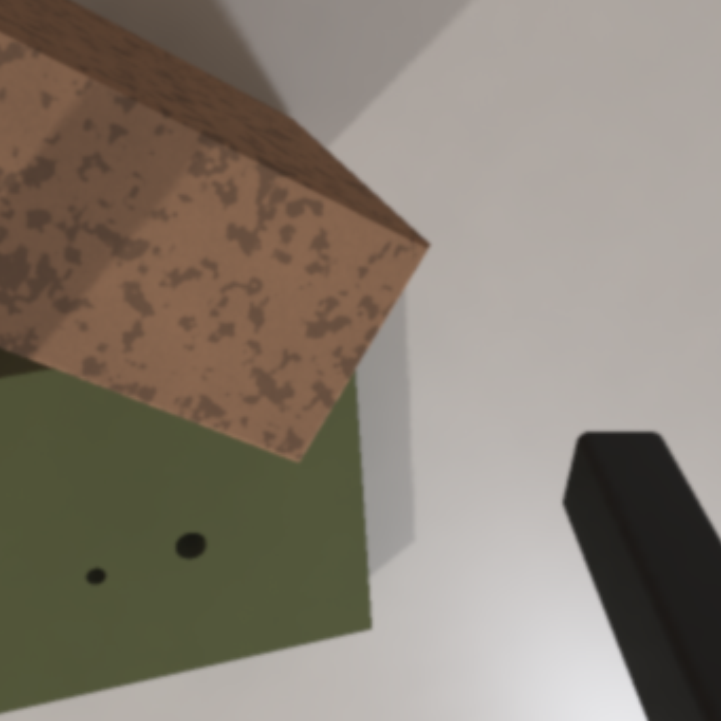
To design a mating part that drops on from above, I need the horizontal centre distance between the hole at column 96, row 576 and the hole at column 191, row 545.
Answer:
2.8cm.
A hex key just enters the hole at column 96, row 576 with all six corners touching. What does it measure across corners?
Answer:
0.6cm.
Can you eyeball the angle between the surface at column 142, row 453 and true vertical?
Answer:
90 deg.
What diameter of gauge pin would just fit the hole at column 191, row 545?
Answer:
0.9cm.
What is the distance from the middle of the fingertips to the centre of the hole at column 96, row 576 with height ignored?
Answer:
10.1cm.
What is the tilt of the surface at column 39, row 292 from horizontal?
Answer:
0 deg.
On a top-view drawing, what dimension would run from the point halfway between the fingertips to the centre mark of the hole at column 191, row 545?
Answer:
9.1cm.
